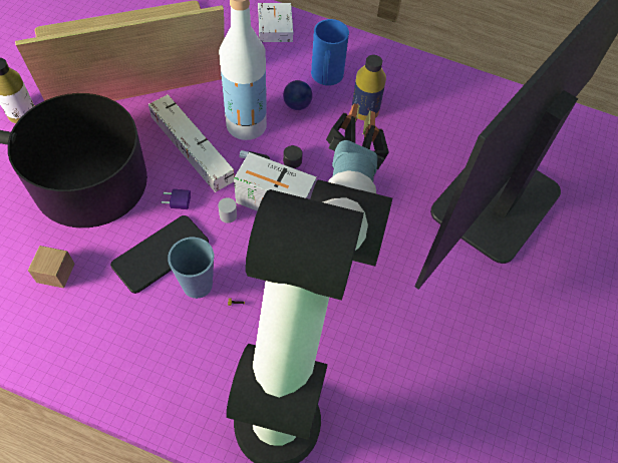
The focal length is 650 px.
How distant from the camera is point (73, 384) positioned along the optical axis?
986 mm

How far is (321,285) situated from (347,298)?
0.421 m

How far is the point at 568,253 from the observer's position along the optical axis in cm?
114.0

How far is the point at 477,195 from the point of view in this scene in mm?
882

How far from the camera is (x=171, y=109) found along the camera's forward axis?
1.213 m

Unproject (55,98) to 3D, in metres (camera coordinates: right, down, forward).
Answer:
(-0.422, -0.222, 1.115)

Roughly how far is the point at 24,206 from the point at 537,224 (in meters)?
0.892

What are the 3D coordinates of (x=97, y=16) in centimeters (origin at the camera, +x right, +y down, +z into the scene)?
(-43.1, -43.9, 136.0)

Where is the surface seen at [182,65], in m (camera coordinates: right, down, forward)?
(-0.234, -0.307, 1.223)

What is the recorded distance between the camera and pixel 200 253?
3.402ft

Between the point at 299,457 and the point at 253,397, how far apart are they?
0.191m

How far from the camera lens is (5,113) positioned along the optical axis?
1.217 m

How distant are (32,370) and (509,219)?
819 millimetres

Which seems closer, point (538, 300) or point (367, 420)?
point (367, 420)

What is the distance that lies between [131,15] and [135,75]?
0.230 m

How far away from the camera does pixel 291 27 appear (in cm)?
135.0

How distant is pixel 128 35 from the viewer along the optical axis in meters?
1.101

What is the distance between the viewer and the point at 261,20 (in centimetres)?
135.6

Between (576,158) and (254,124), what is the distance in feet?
2.039

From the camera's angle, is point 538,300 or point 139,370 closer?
point 139,370
